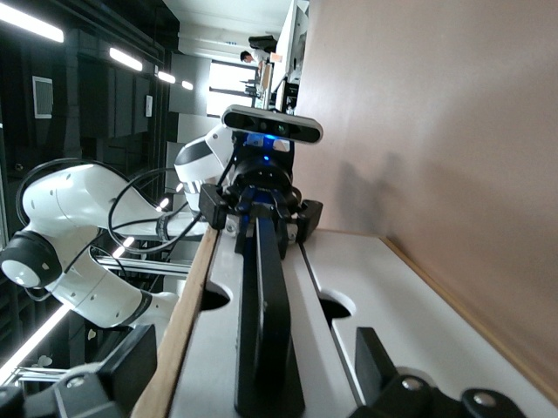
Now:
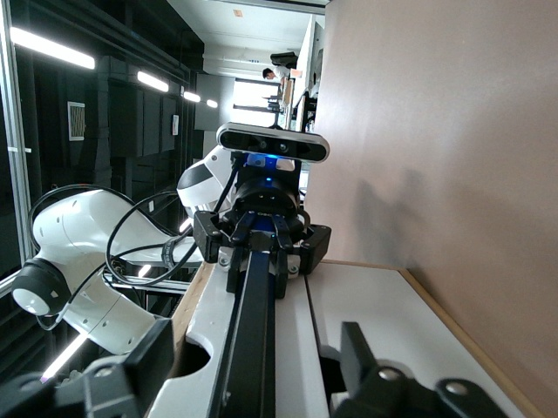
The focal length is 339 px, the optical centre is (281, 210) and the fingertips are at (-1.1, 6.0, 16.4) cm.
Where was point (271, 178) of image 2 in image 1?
[268, 157]
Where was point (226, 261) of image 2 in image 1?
[233, 227]
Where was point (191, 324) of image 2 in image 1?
[209, 275]
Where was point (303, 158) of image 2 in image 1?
[299, 139]
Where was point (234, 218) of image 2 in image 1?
[237, 191]
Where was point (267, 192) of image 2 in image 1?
[265, 170]
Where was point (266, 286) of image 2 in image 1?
[274, 246]
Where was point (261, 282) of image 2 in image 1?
[270, 243]
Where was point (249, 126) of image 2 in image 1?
[250, 108]
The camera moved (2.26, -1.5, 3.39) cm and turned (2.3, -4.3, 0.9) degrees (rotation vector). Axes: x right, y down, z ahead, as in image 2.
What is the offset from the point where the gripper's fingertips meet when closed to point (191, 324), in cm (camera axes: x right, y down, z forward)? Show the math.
In image 1: (209, 275)
Lens distortion: small
Without the rotation = (209, 275) rotated by (-2.3, 4.3, -0.9) degrees = (236, 289)
Shift in x = 236 − 191 = 45 px
Pixels from centre = 236 − 281 = -45 px
Depth = (focal length × move right − pixels from centre × move ahead) / shift = (339 × 2.26 − (-45) × 3.39) / 45 = (766.14 − (-152.55)) / 45 = 918.69 / 45 = 20.4 cm
Right of the camera = (x − centre x) × depth / focal length = (191 − 281) × 20.4 / 339 = -5.4 cm
Down from the camera = (y − centre y) × depth / focal length = (324 − 210) × 20.4 / 339 = 6.9 cm
Offset = (right, down, depth) − fingertips = (-5.4, 6.9, 20.4) − (-1.1, 6.0, 16.4) = (-4.3, 0.9, 4.0) cm
Would closing now pinch that exact spot? no
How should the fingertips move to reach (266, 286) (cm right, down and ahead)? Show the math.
In image 1: (274, 246)
Lens distortion: small
Without the rotation = (274, 246) rotated by (-2.3, 4.3, -0.9) degrees = (300, 260)
Shift in x = 300 − 266 = 34 px
Pixels from centre = 300 − 281 = 19 px
Depth = (focal length × move right − pixels from centre × move ahead) / shift = (339 × 2.26 − 19 × 3.39) / 34 = (766.14 − 64.41) / 34 = 701.73 / 34 = 20.6 cm
Right of the camera = (x − centre x) × depth / focal length = (266 − 281) × 20.6 / 339 = -0.9 cm
Down from the camera = (y − centre y) × depth / focal length = (286 − 210) × 20.6 / 339 = 4.6 cm
Offset = (right, down, depth) − fingertips = (-0.9, 4.6, 20.6) − (-1.1, 6.0, 16.4) = (0.2, -1.4, 4.2) cm
Would closing now pinch that exact spot? no
